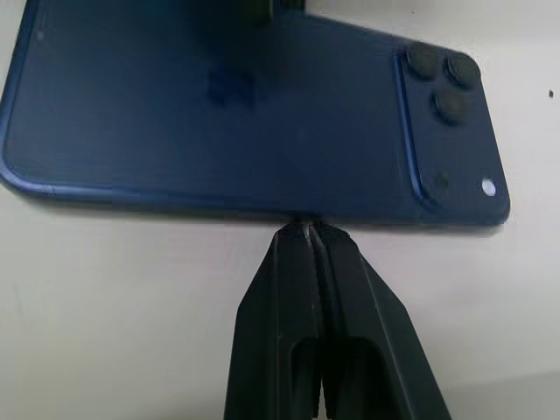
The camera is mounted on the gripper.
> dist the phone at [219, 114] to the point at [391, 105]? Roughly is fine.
60 mm.
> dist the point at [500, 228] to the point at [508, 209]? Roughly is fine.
18 mm.
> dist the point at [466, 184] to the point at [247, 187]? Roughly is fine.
76 mm.
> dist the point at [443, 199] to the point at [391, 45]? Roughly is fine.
60 mm.
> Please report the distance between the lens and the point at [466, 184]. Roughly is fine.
116 mm.
